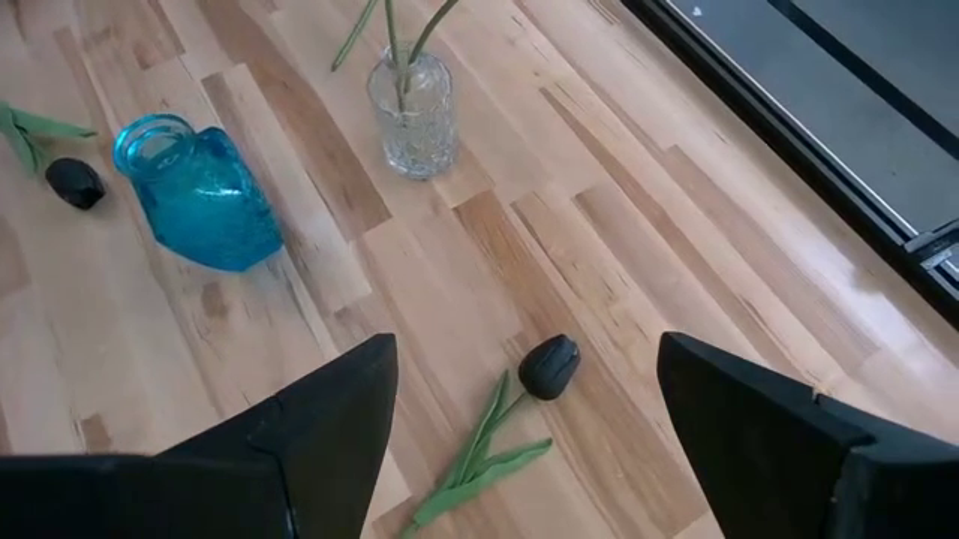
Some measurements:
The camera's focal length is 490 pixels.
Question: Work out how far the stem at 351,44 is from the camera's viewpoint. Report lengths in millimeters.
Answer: approx. 481 millimeters

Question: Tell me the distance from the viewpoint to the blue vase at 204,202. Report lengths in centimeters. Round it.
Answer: approx. 30 centimeters

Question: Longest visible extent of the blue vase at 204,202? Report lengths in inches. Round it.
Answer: approx. 5 inches

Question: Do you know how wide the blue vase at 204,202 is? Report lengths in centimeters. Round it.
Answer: approx. 7 centimeters

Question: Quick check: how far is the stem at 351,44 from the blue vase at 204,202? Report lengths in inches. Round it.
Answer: approx. 10 inches

